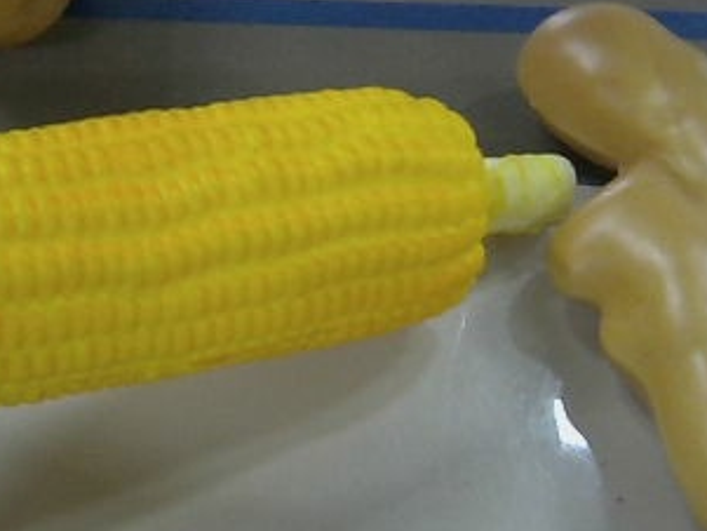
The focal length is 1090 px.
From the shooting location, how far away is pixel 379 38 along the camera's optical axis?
0.955 ft

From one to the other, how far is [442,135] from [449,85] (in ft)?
0.248

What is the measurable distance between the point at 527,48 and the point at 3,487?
15.2cm

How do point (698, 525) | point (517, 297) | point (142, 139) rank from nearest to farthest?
point (142, 139), point (698, 525), point (517, 297)

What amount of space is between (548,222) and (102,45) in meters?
0.125

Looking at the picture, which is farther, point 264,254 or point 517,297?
point 517,297

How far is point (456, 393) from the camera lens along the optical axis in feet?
0.770

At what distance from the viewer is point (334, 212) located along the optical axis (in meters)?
0.195

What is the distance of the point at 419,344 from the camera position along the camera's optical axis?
24.1 centimetres

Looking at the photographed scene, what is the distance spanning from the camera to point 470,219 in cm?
21.3

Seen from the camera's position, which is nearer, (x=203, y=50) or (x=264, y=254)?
(x=264, y=254)

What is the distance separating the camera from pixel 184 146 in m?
0.189

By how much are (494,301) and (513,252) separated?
14 millimetres

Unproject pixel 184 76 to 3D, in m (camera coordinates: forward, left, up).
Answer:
(0.280, 0.043, 0.049)

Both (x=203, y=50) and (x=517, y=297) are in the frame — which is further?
(x=203, y=50)

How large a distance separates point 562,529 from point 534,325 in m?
0.047

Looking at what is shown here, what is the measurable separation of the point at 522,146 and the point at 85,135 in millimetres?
124

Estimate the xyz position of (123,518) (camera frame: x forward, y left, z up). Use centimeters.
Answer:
(21.3, 4.6, -5.0)

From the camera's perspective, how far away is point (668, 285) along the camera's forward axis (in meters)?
0.222

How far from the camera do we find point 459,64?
288mm

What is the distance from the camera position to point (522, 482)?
225 mm

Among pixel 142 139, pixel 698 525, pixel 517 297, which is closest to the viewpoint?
pixel 142 139

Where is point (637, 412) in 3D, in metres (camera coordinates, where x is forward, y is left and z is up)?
(0.237, -0.060, -0.031)
